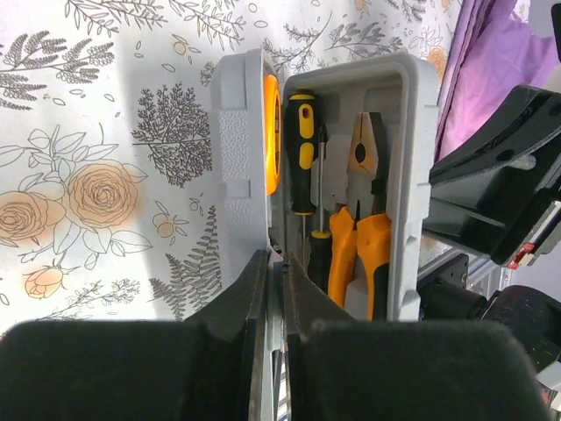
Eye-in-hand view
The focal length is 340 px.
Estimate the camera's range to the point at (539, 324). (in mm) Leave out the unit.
343
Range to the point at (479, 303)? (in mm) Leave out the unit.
408
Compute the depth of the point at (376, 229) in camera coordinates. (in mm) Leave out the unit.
168
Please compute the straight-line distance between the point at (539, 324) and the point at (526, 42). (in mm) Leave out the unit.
354
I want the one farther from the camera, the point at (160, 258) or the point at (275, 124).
point at (160, 258)
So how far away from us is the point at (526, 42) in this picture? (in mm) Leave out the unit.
440
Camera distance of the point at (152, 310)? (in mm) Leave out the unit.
231
